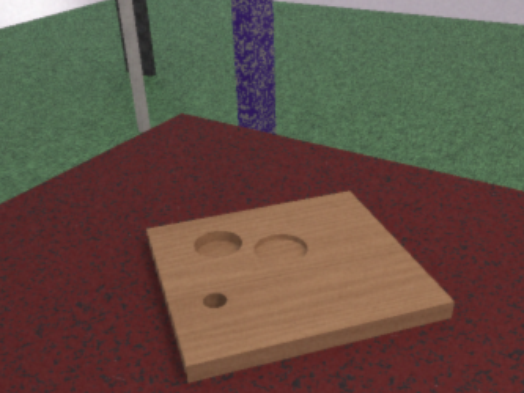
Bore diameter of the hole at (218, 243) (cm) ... 3.1 cm
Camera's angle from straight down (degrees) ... 61 degrees
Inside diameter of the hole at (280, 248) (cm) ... 3.4 cm
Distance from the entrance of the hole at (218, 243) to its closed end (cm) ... 0.8 cm
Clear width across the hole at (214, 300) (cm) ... 1.4 cm
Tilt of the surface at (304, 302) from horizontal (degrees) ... 0 degrees
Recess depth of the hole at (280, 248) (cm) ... 0.4 cm
